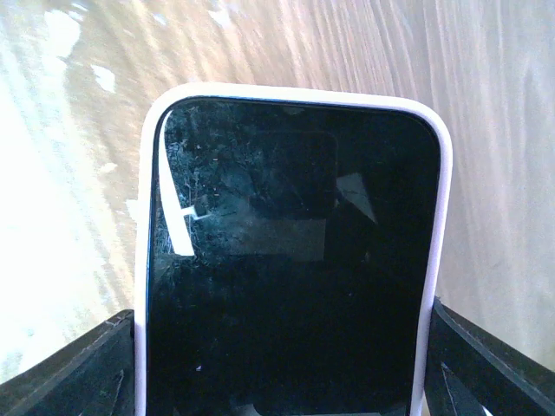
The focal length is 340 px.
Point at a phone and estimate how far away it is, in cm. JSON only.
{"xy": [293, 203], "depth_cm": 7.9}
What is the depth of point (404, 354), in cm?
8.4
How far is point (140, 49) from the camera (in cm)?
12.4
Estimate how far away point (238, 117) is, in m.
0.077
